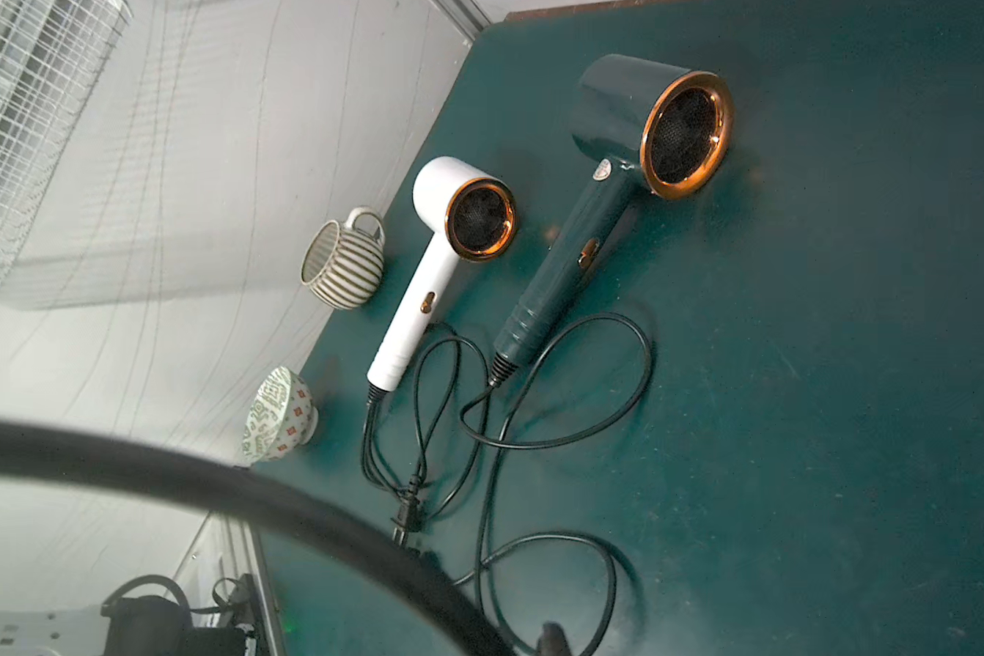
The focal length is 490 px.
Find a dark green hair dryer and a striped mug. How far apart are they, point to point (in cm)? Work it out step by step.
Dark green hair dryer: pixel (606, 196), depth ≈ 38.0 cm
Striped mug: pixel (342, 262), depth ≈ 63.0 cm
Offset across the image ≈ 29.2 cm
Depth offset = 63.0 - 38.0 = 25.0 cm
Straight-line distance = √(offset across the image² + depth offset²) = √(29.2² + 25.0²) = 38.4 cm
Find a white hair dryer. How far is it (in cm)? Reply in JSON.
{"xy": [454, 252], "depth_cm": 51.6}
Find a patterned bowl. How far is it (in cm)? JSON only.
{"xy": [282, 421], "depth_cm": 60.1}
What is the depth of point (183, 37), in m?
0.575
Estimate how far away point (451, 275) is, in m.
0.529
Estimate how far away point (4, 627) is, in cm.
40.3
